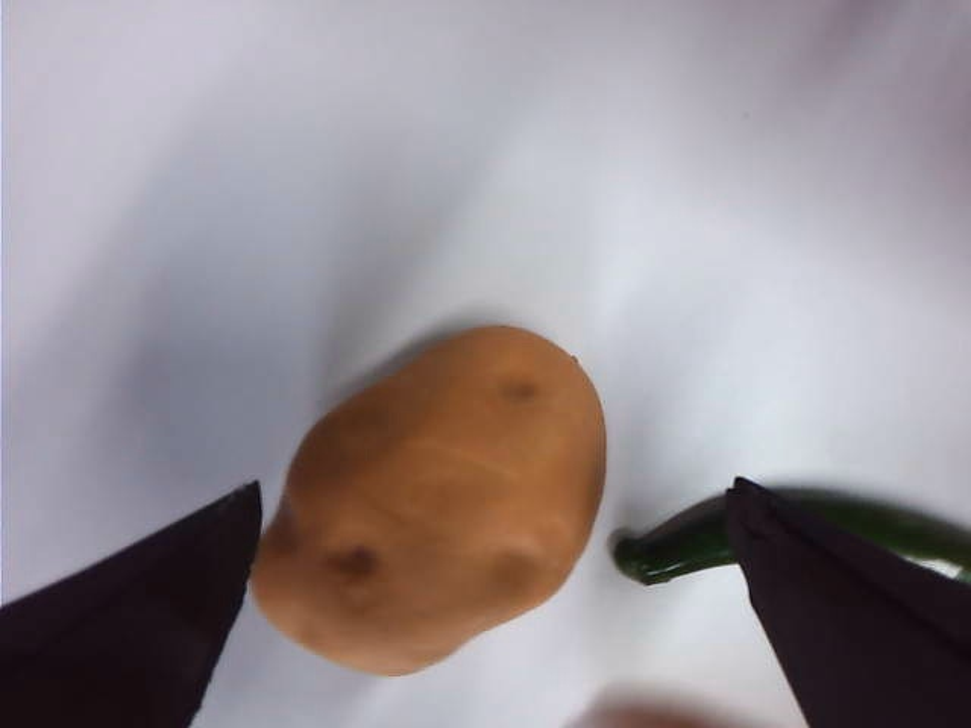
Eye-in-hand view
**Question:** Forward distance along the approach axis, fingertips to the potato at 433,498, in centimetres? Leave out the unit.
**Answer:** 1

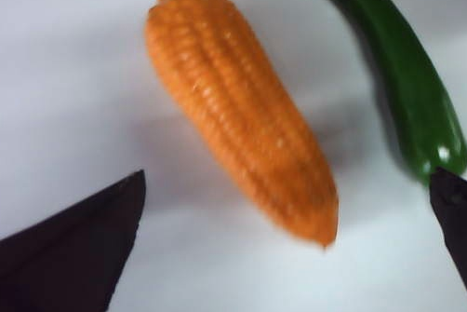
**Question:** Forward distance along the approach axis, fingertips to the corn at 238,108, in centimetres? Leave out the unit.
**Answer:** 5

